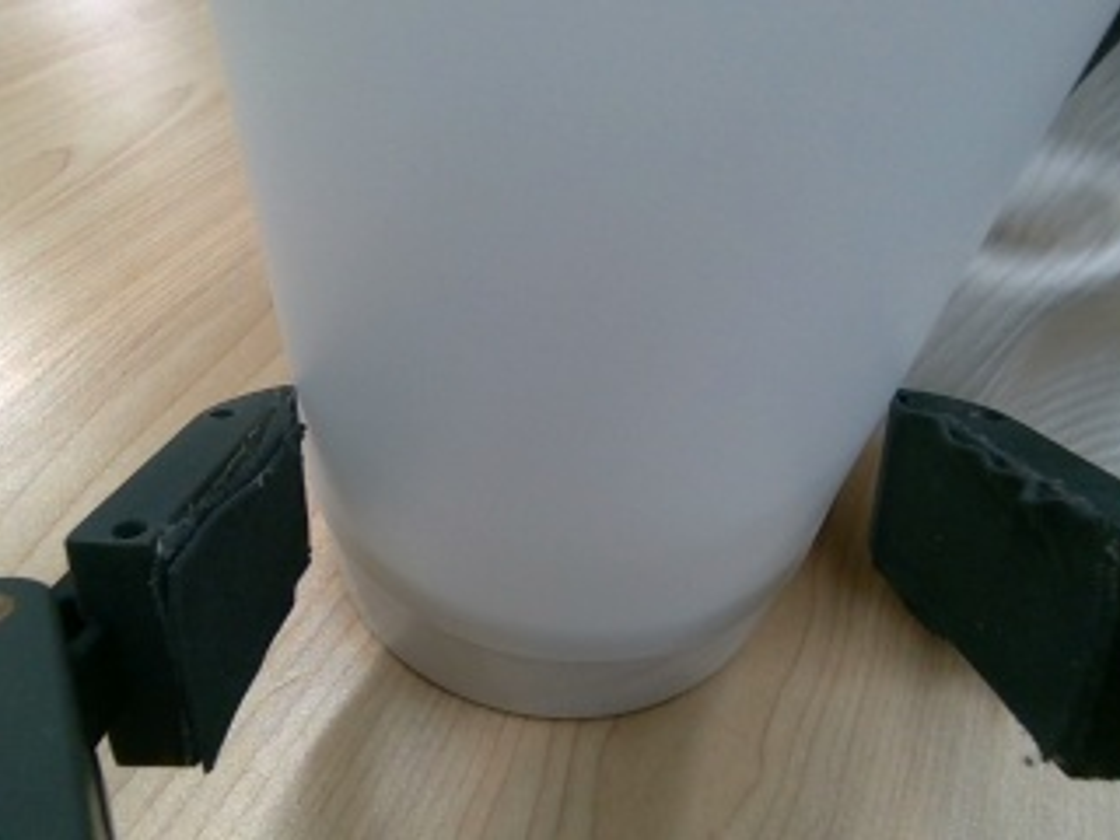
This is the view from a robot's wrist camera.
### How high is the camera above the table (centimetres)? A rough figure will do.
12

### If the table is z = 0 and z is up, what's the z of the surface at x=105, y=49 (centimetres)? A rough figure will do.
0

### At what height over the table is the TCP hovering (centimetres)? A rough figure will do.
3

